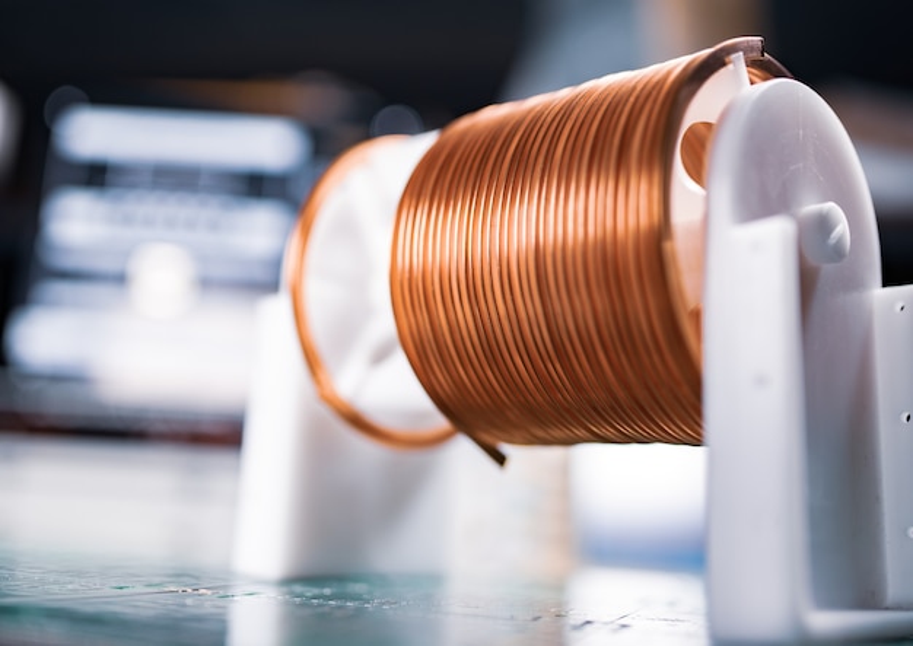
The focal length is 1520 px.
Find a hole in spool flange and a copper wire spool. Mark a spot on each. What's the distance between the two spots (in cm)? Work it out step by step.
Hole in spool flange: pixel (696, 150), depth ≈ 28.6 cm
Copper wire spool: pixel (556, 261), depth ≈ 26.3 cm
Gap across the image ≈ 3.5 cm
Depth gap = 28.6 - 26.3 = 2.3 cm
Straight-line distance = √(gap across the image² + depth gap²) = √(3.5² + 2.3²) = 4.2 cm
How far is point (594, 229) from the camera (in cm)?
25.7
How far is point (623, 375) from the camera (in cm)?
26.1
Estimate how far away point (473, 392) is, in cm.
29.2
